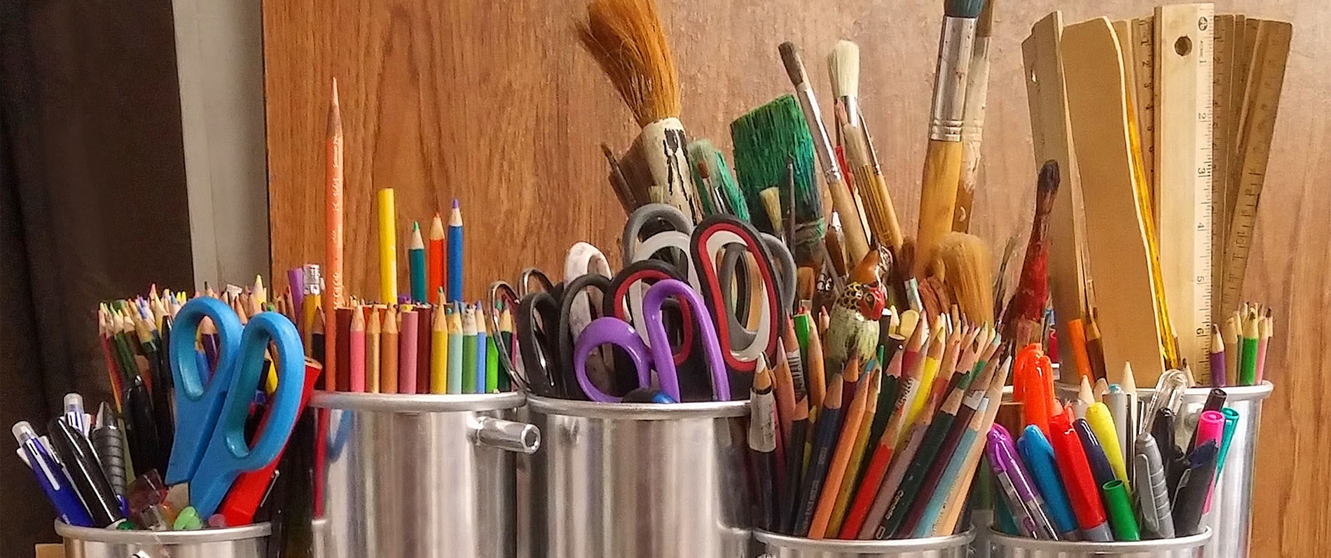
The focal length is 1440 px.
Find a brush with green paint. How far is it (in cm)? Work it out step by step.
Pixel: (770, 169)
Edge pixels: (761, 106), (805, 259)
Size in pixels = √((805 - 761)² + (259 - 106)²) = 159 px
Real size ≈ 8.3 cm
Distance = focal length · real size / size in pixels = 1440 · 8.3 / 159 = 75.2 cm
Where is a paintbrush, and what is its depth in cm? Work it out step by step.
Pixel: (826, 153)
Edge pixels: (787, 41), (861, 257)
Size in pixels = √((861 - 787)² + (257 - 41)²) = 228 px
Real size ≈ 12.0 cm
Distance = focal length · real size / size in pixels = 1440 · 12.0 / 228 = 75.8 cm
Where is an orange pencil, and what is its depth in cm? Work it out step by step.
Pixel: (332, 239)
Edge pixels: (332, 390), (334, 79)
Size in pixels = √((334 - 332)² + (390 - 79)²) = 311 px
Real size ≈ 15.4 cm
Distance = focal length · real size / size in pixels = 1440 · 15.4 / 311 = 71.3 cm
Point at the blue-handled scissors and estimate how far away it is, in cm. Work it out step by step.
Pixel: (230, 398)
Edge pixels: (204, 516), (254, 316)
Size in pixels = √((254 - 204)² + (516 - 316)²) = 206 px
Real size ≈ 9.5 cm
Distance = focal length · real size / size in pixels = 1440 · 9.5 / 206 = 66.4 cm
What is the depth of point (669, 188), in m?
0.75
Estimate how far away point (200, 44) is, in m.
0.88
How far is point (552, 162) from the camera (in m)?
0.90
